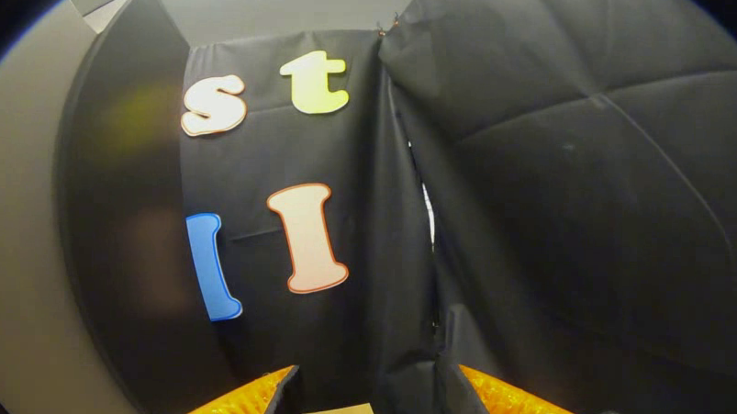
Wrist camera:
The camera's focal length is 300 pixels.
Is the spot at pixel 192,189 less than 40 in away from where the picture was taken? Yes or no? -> yes
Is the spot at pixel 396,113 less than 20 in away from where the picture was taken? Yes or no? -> no
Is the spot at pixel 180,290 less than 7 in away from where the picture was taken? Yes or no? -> no
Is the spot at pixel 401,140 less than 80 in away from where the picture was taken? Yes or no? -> yes
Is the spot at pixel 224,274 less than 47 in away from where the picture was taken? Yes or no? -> yes
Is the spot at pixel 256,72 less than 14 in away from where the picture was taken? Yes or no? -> no
